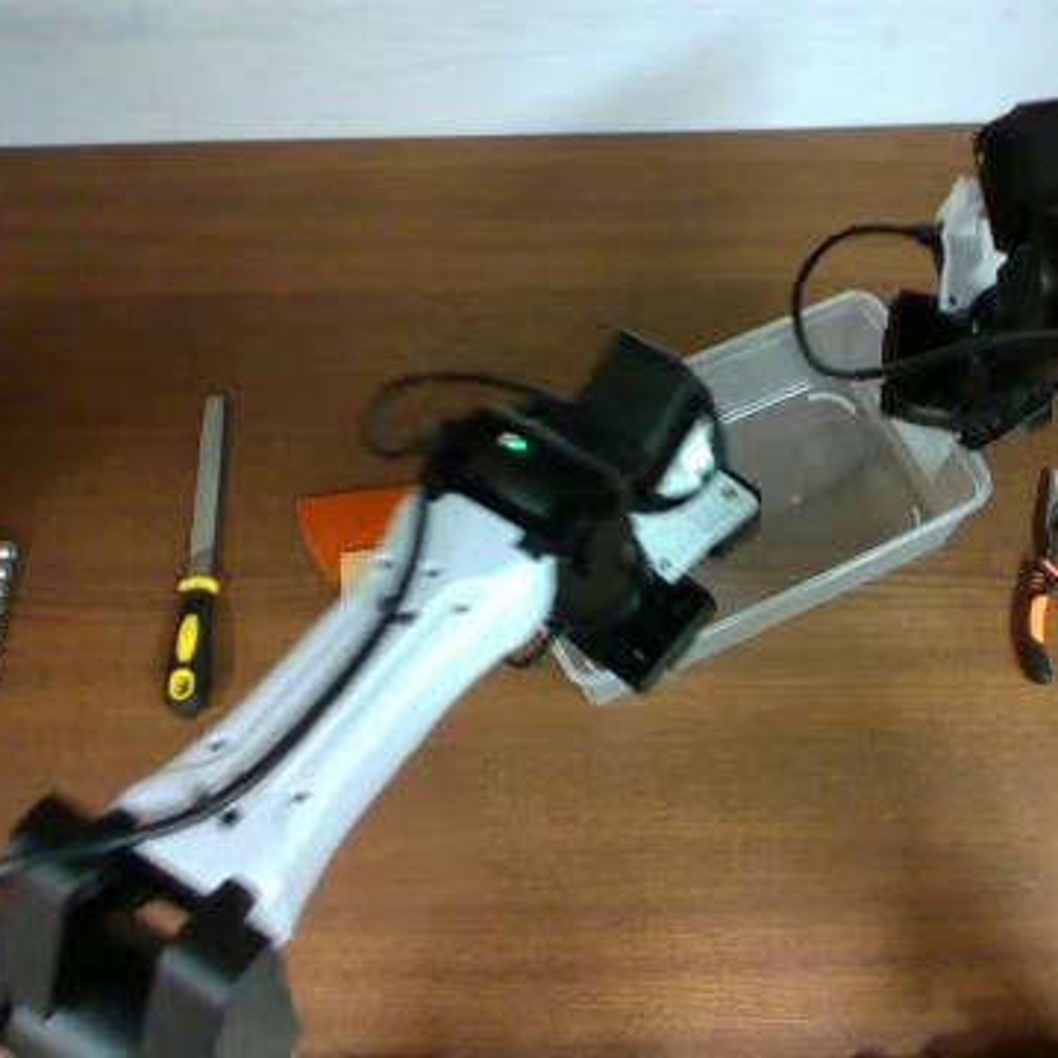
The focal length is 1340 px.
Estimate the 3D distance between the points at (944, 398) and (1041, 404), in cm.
6.5
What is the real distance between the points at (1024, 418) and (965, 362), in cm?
6.3
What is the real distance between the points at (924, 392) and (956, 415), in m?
0.027
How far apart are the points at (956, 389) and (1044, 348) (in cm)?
7.8
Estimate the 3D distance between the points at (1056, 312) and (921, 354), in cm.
14.6
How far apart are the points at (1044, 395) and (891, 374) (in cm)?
9.7
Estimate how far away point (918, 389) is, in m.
0.742
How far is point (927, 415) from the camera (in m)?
0.757
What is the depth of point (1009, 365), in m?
0.700
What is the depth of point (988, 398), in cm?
73.7
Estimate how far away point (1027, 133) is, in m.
0.654
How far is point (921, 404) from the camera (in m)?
0.742
